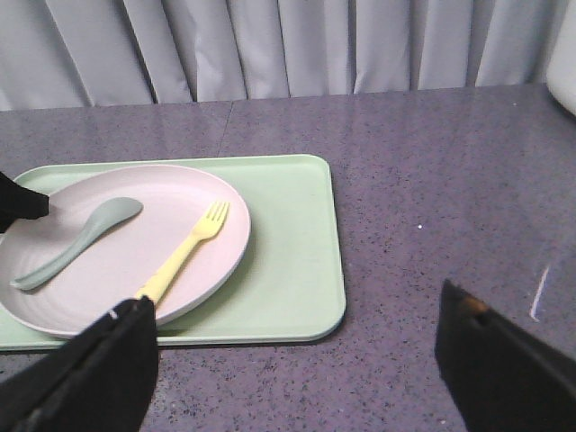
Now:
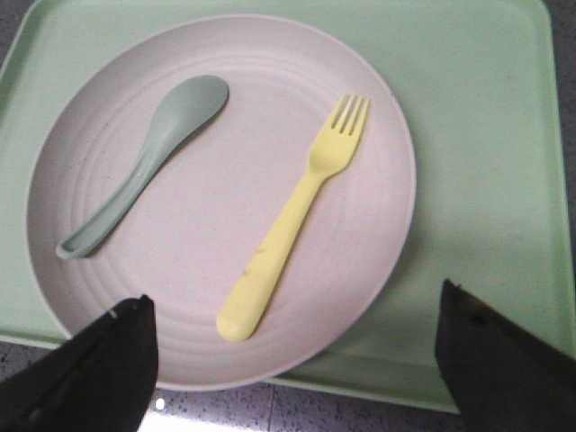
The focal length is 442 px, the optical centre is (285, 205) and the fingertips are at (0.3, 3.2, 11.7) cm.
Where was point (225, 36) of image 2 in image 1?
[142, 177]
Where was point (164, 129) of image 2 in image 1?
[96, 221]
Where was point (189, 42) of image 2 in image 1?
[119, 180]
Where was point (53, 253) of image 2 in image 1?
[7, 284]
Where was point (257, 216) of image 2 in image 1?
[155, 262]
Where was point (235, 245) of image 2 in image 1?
[138, 277]
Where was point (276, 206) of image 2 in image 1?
[168, 256]
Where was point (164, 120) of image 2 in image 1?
[97, 217]
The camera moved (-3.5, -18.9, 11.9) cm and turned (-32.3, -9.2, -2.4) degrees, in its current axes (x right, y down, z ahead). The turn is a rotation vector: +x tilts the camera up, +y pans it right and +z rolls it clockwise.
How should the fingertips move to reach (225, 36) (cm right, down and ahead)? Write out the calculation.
In image 1: (142, 177)
Lens distortion: small
Without the rotation = (142, 177) rotated by (32.3, 9.2, 2.4) degrees = (203, -114)
Parallax in y = -114 - 36 = -150 px
Pixels from centre = -114 - 205 = -319 px
Depth = (focal length * move down - pixels from centre * move ahead) / parallax = (442 * (-18.9) - (-319) * 11.9) / (-150) = (-8353.8 - (-3796.1)) / (-150) = -4557.7 / (-150) = 30.4 cm
Right of the camera = (x - centre x) * depth / focal length = (225 - 285) * 30.4 / 442 = -4.1 cm
Down from the camera = (y - centre y) * depth / focal length = (36 - 205) * 30.4 / 442 = -11.6 cm
From the fingertips = (right, down, depth) - fingertips = (-4.1, -11.6, 30.4) - (0.3, 3.2, 11.7) = (-4.4, -14.8, 18.7) cm
Would closing now pinch that exact spot? no
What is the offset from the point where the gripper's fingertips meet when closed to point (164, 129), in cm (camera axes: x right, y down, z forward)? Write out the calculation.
In image 1: (96, 221)
Lens distortion: small
Without the rotation = (96, 221) rotated by (32.3, 9.2, 2.4) degrees = (160, -54)
Parallax in y = -54 - 129 = -183 px
Pixels from centre = -54 - 205 = -259 px
Depth = (focal length * move down - pixels from centre * move ahead) / parallax = (442 * (-18.9) - (-259) * 11.9) / (-183) = (-8353.8 - (-3082.1)) / (-183) = -5271.7 / (-183) = 28.8 cm
Right of the camera = (x - centre x) * depth / focal length = (164 - 285) * 28.8 / 442 = -7.9 cm
Down from the camera = (y - centre y) * depth / focal length = (129 - 205) * 28.8 / 442 = -5.0 cm
From the fingertips = (right, down, depth) - fingertips = (-7.9, -5.0, 28.8) - (0.3, 3.2, 11.7) = (-8.2, -8.2, 17.1) cm
Would closing now pinch that exact spot? no
